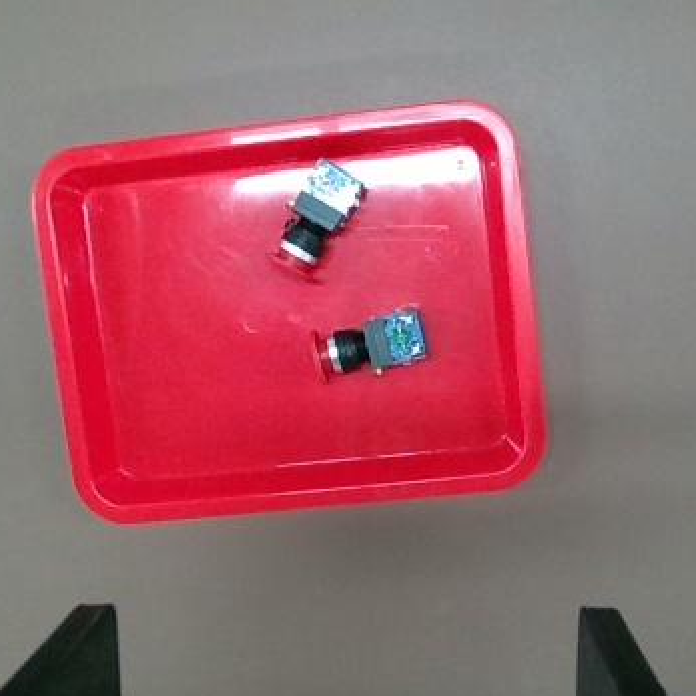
<question>Any idea how wide the glossy red tray is?</question>
<answer>approx. 32.9 cm</answer>
<question>For this image, determine the depth of the glossy red tray.</question>
<answer>approx. 55.5 cm</answer>
